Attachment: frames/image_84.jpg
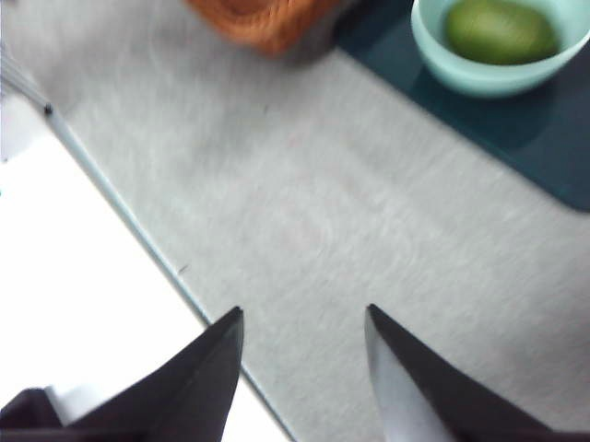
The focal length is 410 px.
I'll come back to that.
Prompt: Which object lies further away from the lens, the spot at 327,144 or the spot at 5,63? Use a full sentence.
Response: Ranking the spot at 327,144 and the spot at 5,63 by depth, the farther comes out as the spot at 5,63.

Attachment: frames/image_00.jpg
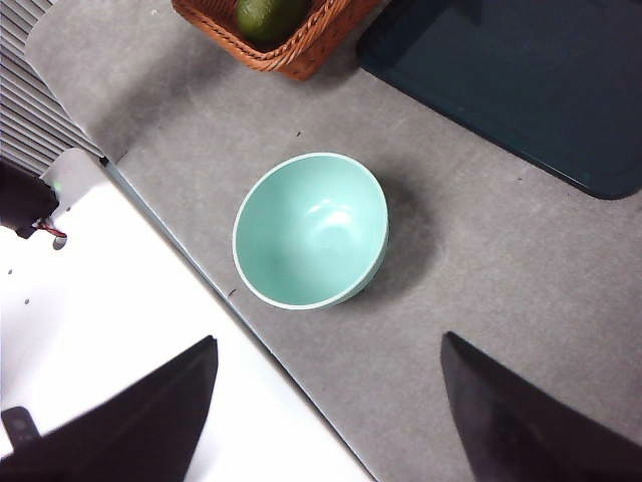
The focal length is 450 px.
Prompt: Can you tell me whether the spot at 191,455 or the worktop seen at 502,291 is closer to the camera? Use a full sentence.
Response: Of the spot at 191,455 and the worktop seen at 502,291, nearest the camera position is the spot at 191,455.

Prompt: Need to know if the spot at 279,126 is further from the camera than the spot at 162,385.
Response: yep

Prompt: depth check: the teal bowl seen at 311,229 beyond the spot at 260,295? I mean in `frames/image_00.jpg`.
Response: yep

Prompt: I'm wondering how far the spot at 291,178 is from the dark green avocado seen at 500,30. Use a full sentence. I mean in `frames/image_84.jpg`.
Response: The distance of the dark green avocado seen at 500,30 from the spot at 291,178 is about 18.2cm.

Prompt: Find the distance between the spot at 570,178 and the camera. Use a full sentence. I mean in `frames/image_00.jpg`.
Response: The distance between the lens and the spot at 570,178 is 32.0cm.

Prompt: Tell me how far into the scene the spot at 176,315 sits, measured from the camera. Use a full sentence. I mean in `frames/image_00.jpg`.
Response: Looking through the camera, the spot at 176,315 is about 40.6cm away.

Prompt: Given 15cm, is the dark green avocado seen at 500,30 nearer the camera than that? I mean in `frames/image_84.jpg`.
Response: nope

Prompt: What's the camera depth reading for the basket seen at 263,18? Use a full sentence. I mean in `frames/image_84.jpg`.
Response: Relative to the camera, the basket seen at 263,18 sits at a depth of 32.3cm.

